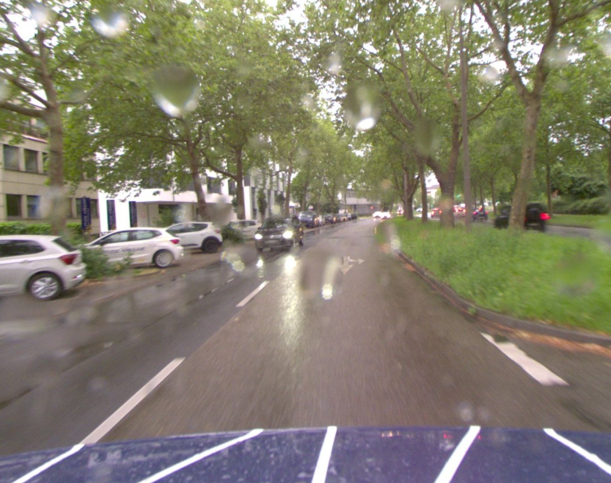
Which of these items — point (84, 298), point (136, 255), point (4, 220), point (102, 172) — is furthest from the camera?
point (4, 220)

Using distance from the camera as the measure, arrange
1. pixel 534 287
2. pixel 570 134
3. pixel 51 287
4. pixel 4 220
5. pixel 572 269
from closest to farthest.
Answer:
pixel 534 287, pixel 572 269, pixel 51 287, pixel 4 220, pixel 570 134

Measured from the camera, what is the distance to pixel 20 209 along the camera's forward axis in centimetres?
2609

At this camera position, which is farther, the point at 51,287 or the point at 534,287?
the point at 51,287

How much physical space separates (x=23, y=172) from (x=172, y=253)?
1719cm

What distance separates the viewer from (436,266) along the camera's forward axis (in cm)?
830

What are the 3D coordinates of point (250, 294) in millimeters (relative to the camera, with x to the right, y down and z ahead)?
(-1110, 1111, 9172)

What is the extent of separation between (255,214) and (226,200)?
10.6 meters

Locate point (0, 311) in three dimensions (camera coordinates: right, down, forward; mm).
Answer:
(-6338, 1434, 9441)

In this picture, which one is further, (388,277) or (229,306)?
(388,277)

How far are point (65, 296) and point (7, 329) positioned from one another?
11.0ft

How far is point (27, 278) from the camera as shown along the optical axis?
9.32 metres

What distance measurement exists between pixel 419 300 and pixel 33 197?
2727cm

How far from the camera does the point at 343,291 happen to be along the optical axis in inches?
358

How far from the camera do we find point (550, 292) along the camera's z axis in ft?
19.8

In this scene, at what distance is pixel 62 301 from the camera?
10220 mm

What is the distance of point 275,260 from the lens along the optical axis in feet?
51.5

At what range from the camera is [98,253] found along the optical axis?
46.5 feet

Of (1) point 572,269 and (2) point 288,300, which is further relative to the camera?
(2) point 288,300

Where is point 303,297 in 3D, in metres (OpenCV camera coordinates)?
(0.01, 1.10, 8.53)

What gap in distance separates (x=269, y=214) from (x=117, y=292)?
2521 inches

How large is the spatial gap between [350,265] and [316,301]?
219 inches

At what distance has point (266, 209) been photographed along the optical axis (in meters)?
62.6
